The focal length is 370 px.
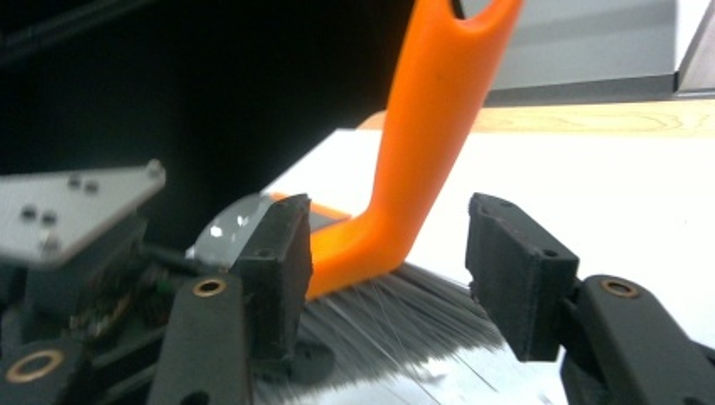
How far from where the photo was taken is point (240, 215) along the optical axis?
20.08 inches

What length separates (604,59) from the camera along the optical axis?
1566 mm

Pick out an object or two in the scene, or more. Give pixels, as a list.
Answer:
- brush [422,152]

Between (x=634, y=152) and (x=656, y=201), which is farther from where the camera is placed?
(x=634, y=152)

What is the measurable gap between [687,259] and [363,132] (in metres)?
0.443

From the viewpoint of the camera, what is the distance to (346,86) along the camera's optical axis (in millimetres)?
1281

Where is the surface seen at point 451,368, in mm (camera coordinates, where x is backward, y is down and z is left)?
(-230, 105, -59)

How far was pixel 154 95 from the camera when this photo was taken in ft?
3.048

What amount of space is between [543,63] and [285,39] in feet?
4.215

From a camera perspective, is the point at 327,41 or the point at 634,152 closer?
the point at 634,152

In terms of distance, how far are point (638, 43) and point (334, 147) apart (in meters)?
1.551

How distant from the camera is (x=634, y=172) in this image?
0.955 feet

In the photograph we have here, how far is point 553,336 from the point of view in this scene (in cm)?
7.6

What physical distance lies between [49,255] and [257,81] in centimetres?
104.0

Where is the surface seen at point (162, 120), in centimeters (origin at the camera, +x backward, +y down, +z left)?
(-95.0, -21.2, 50.6)

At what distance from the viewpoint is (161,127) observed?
95.1 cm

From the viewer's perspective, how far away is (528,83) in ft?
6.075

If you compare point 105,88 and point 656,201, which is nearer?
point 656,201
